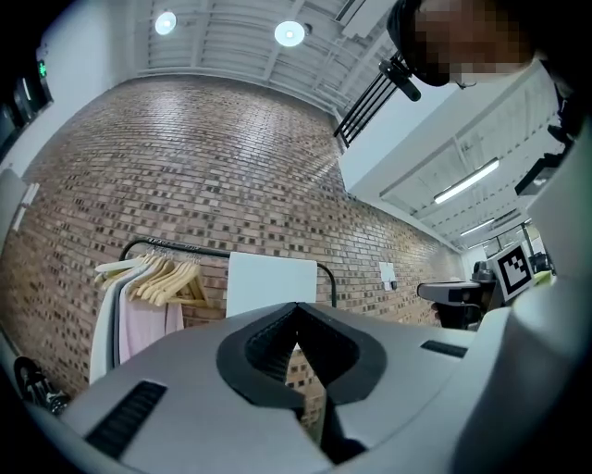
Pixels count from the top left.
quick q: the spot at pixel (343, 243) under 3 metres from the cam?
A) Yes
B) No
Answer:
A
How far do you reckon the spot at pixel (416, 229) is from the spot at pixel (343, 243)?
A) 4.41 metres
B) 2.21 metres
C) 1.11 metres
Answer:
B
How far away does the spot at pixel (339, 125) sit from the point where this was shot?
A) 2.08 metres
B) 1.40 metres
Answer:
A
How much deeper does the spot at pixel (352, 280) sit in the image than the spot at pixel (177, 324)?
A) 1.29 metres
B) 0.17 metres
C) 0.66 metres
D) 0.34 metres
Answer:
C
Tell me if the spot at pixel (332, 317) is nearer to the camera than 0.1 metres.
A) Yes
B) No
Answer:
A
